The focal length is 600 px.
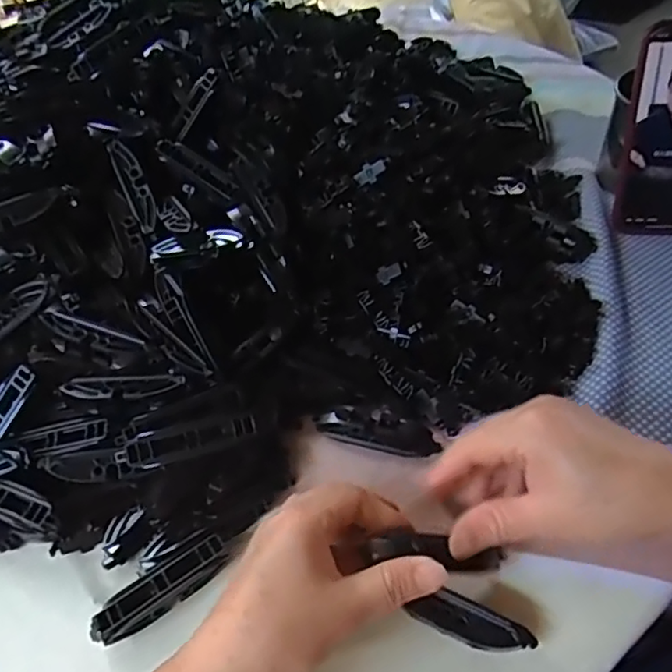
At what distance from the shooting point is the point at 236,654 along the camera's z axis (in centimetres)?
24.2

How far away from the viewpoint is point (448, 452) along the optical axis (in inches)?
12.73

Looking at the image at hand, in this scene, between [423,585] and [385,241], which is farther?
[385,241]

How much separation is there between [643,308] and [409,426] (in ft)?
0.686

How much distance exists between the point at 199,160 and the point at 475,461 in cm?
29.6

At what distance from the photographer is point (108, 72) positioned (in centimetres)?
48.9

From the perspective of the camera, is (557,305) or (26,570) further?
(557,305)

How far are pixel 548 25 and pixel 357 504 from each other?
2.407 meters

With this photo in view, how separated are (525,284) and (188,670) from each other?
1.084ft

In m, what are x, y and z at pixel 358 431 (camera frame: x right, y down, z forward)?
(0.014, 0.061, 0.383)

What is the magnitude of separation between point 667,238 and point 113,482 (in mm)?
473

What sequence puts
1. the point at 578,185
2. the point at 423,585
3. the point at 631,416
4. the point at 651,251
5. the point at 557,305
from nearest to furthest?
the point at 423,585, the point at 631,416, the point at 557,305, the point at 651,251, the point at 578,185

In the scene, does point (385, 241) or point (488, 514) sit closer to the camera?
point (488, 514)

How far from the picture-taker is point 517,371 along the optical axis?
39.6 cm

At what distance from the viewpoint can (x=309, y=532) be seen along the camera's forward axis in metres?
0.279

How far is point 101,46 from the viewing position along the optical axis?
0.482 meters

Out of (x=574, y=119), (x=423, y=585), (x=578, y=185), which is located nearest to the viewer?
(x=423, y=585)

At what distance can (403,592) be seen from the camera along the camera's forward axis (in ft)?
0.903

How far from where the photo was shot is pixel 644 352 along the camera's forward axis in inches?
16.37

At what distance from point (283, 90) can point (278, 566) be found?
378 mm

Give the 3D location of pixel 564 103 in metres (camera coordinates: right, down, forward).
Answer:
(0.262, -0.267, 0.695)

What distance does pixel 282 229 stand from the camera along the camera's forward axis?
1.386 feet

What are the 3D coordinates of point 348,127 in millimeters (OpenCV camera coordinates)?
(10, -163, 471)
